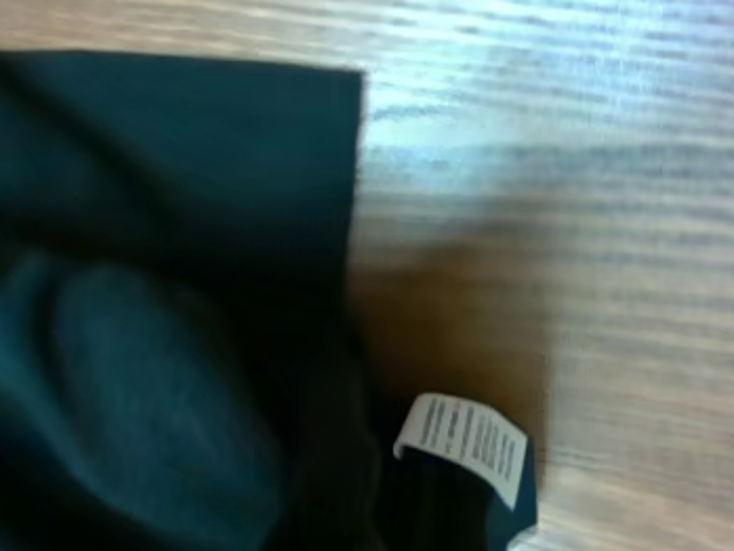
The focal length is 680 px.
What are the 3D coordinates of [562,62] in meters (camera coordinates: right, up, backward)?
(0.061, 0.067, -0.221)

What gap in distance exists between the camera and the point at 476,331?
0.803ft

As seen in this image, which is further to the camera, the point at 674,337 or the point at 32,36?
the point at 32,36

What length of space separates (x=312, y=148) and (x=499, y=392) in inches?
4.31

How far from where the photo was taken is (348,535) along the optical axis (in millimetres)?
82

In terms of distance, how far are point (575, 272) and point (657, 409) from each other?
0.055m

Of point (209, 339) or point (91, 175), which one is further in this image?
point (91, 175)

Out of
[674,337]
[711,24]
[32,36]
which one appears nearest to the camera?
[711,24]

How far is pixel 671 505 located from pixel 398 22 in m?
0.191

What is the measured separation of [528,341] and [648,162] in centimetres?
7.0

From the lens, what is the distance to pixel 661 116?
21.8 centimetres

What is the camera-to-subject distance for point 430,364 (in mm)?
251

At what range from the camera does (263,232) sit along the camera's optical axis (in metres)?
0.251

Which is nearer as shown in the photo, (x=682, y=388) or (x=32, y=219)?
(x=682, y=388)

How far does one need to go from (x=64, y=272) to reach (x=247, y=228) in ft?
0.239

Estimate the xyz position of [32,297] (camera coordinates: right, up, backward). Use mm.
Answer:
(-127, -8, -250)

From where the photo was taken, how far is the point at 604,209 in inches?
8.96

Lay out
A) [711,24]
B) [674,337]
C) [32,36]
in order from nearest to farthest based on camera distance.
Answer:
[711,24], [674,337], [32,36]

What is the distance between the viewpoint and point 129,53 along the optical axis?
24.8 centimetres

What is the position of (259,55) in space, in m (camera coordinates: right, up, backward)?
(-0.038, 0.077, -0.239)

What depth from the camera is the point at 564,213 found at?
0.230 meters

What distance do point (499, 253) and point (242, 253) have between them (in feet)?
0.306

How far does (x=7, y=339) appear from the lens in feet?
0.823
